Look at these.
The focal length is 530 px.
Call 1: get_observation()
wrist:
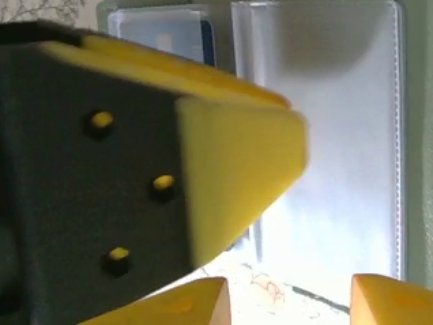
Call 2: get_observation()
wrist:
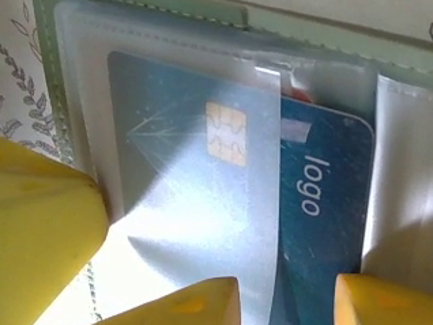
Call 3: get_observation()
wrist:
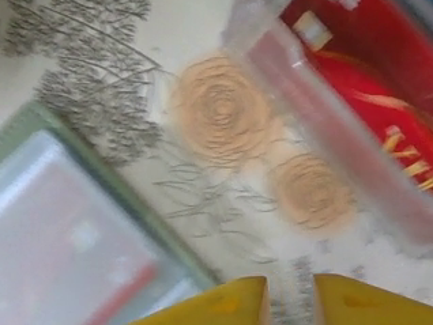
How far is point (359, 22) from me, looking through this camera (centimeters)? Close to 14.0 centimeters.
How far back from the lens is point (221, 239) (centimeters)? I'd estimate 19.6 centimeters.
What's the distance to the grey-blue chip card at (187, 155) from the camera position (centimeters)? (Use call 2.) I'd say 11.0 centimeters.
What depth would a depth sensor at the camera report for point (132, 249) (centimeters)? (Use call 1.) About 11.1 centimeters from the camera.
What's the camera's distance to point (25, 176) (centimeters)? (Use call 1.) 10.5 centimeters.
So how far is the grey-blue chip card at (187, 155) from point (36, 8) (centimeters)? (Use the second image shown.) ~5.9 centimeters
